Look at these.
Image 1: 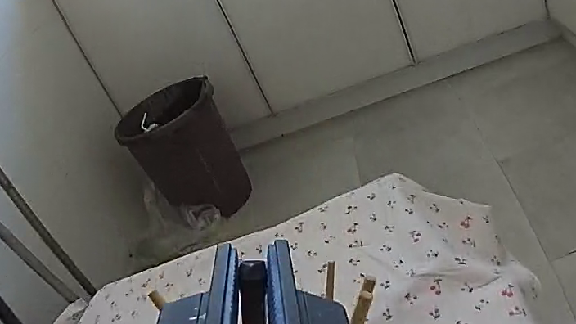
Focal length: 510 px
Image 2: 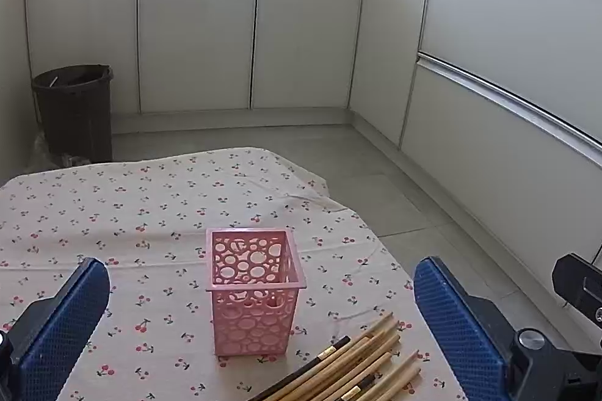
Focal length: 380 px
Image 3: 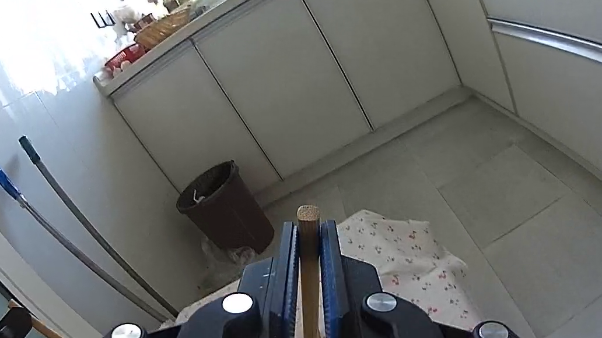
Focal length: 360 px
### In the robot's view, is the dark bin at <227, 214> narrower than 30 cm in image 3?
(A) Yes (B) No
(A) Yes

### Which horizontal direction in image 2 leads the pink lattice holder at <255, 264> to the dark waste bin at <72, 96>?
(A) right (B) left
(B) left

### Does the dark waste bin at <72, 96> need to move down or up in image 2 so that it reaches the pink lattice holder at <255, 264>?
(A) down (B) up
(A) down

